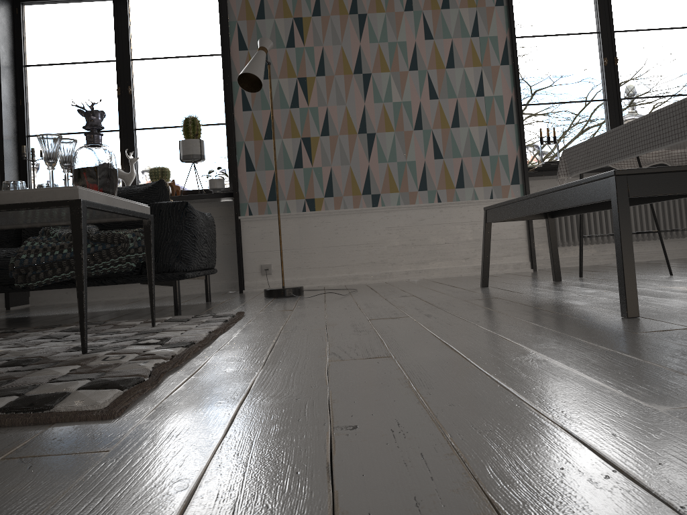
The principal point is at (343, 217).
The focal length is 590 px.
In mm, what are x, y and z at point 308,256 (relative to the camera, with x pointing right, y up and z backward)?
(-272, -312, -4677)

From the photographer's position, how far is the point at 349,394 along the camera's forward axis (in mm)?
1081

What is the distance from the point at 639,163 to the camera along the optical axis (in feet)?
11.5

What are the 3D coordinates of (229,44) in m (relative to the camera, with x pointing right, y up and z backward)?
(-0.91, 1.38, -4.74)

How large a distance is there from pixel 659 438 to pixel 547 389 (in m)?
0.29

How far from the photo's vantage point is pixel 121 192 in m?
3.58

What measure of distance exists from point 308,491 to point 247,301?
3056 mm

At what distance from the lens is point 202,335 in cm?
190

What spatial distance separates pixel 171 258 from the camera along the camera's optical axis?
3.01 meters

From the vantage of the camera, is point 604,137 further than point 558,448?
Yes

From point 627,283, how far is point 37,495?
5.39 ft

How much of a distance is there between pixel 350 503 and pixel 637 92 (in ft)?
135

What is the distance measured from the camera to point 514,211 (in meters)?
2.87

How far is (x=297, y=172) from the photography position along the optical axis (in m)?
4.72

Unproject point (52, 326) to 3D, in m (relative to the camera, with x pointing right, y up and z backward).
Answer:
(-1.31, -0.49, -2.68)

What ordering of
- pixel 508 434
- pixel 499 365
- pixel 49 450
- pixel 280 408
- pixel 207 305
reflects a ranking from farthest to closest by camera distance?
pixel 207 305
pixel 499 365
pixel 280 408
pixel 49 450
pixel 508 434

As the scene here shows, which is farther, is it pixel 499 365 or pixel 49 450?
pixel 499 365

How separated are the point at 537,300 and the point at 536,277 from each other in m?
1.54

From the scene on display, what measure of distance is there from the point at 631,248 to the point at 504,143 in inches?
121

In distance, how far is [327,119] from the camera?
4.75m

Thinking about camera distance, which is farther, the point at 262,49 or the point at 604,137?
the point at 262,49

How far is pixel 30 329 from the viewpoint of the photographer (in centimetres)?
263

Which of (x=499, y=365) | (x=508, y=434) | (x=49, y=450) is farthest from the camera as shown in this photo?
(x=499, y=365)
